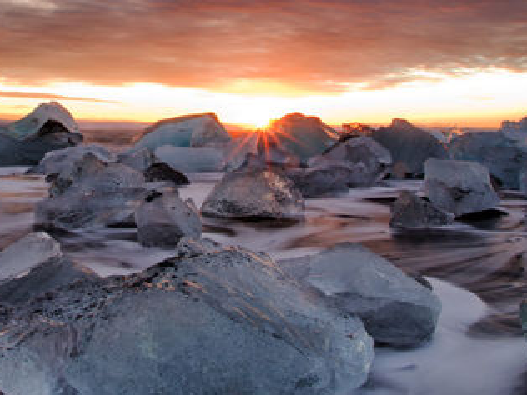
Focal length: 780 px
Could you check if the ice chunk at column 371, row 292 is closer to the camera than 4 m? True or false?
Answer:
true
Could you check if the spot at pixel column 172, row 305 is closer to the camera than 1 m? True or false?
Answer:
false
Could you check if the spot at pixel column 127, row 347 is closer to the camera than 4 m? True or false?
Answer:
true
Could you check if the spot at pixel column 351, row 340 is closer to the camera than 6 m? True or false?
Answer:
true
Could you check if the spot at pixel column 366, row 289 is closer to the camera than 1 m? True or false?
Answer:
false
